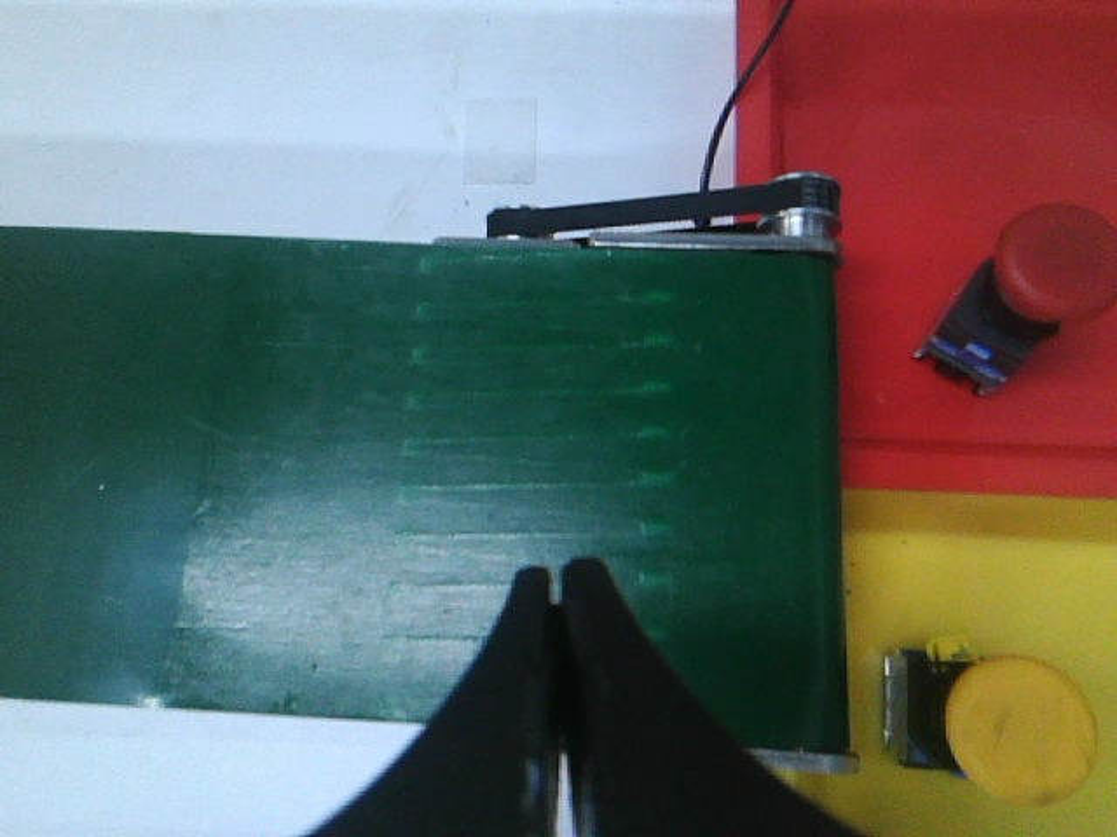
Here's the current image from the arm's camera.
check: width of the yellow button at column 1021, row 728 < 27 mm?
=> no
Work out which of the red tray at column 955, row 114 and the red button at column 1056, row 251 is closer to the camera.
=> the red button
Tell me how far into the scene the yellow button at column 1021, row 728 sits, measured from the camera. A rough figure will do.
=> 224 mm
